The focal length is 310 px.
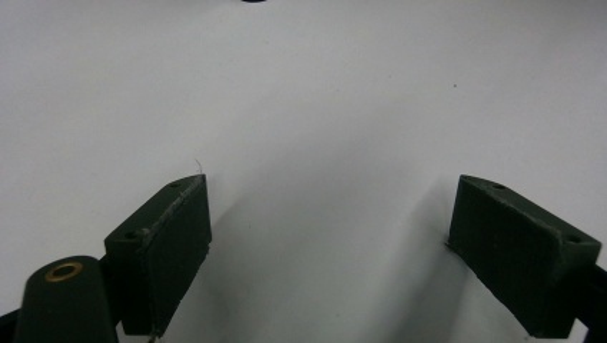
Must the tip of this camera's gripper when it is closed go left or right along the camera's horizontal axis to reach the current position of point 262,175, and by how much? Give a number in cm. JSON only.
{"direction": "left", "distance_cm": 2.5}

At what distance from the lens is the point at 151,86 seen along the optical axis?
0.140 meters

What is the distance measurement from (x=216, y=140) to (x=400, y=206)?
0.076m

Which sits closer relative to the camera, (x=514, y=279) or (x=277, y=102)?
(x=514, y=279)

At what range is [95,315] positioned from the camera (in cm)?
4.9

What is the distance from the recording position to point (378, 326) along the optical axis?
0.312ft

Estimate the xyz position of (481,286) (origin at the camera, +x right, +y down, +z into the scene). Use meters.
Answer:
(0.054, 0.035, 0.094)

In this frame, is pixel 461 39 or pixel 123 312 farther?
pixel 461 39

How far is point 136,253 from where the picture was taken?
6.1cm

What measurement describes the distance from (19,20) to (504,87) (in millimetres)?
241

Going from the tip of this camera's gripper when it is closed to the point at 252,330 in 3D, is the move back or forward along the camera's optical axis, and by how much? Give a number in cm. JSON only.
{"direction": "back", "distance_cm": 1.9}

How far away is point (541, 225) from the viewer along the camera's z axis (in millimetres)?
62

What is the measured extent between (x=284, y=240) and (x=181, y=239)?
0.132ft

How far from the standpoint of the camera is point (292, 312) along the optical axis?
9.7cm

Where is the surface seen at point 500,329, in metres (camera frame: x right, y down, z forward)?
(0.055, 0.044, 0.087)

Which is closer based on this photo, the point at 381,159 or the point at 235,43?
the point at 381,159

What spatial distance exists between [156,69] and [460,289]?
154mm

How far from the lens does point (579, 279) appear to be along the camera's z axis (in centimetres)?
5.9

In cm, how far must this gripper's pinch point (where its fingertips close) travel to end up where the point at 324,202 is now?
0.4

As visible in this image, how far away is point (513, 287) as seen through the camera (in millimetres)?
69

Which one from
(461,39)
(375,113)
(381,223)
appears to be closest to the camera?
(381,223)

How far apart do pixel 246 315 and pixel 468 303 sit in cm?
7.0

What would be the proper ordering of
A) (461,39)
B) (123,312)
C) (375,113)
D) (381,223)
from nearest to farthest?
1. (123,312)
2. (381,223)
3. (375,113)
4. (461,39)

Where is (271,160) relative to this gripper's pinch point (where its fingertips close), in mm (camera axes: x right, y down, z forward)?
(-22, -12, 9)

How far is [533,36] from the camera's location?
15.3cm

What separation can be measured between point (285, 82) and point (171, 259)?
9.5 cm

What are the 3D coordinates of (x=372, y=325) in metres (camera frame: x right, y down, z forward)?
(0.021, 0.047, 0.095)
